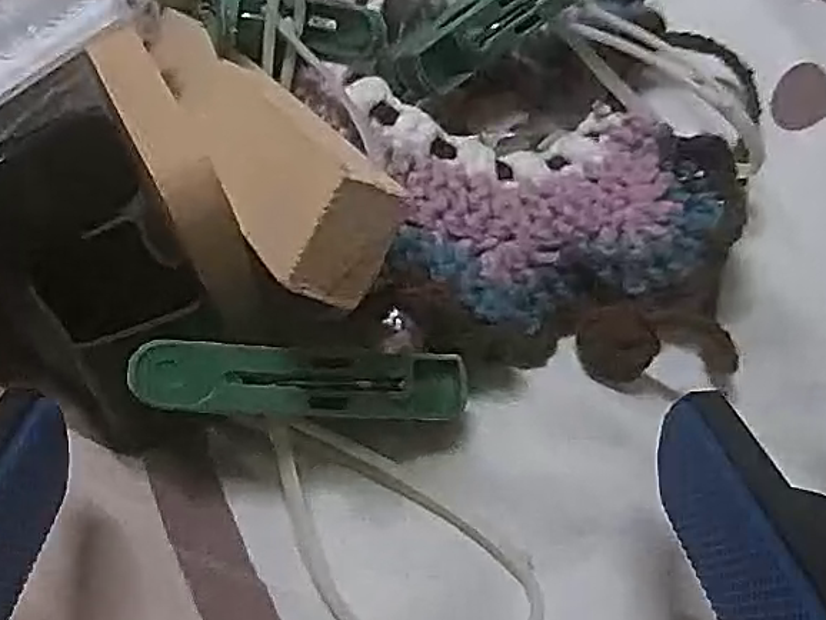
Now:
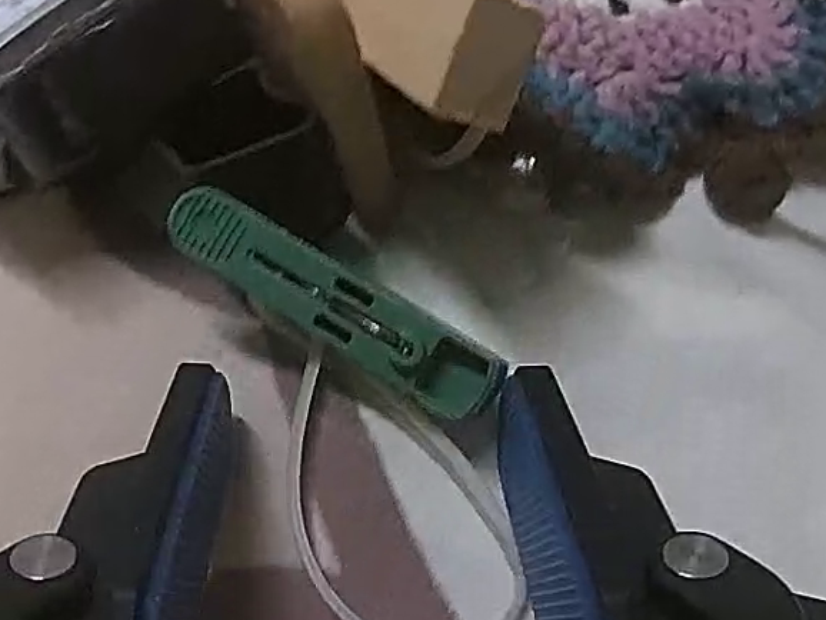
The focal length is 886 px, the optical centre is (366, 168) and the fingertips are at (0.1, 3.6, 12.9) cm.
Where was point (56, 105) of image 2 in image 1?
out of view
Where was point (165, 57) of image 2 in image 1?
[46, 183]
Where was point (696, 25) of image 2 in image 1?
[577, 195]
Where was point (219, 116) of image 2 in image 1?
[93, 274]
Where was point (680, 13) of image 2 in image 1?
[562, 182]
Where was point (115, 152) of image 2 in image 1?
out of view
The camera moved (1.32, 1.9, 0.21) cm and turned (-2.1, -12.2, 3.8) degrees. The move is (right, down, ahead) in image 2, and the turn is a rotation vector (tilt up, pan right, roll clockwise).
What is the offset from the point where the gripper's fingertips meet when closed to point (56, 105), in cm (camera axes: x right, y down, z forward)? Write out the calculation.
Match in image 1: out of view, so can't triangulate
Depth ~ 14.3 cm
Right of the camera ~ -5.2 cm
Down from the camera ~ -1.1 cm
From the fingertips = (right, down, depth) - fingertips = (-5.2, -1.1, 14.3) - (0.1, 3.6, 12.9) = (-5.3, -4.7, 1.4) cm
Would the fingertips close on that exact spot? no
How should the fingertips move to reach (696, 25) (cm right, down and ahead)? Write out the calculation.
Match in image 1: (577, 195)
Lens distortion: too large to triangulate
Depth ~ 13.6 cm
Right of the camera ~ 5.4 cm
Down from the camera ~ -2.3 cm
From the fingertips = (right, down, depth) - fingertips = (5.4, -2.3, 13.6) - (0.1, 3.6, 12.9) = (5.3, -5.9, 0.7) cm
Would the fingertips close on that exact spot? no
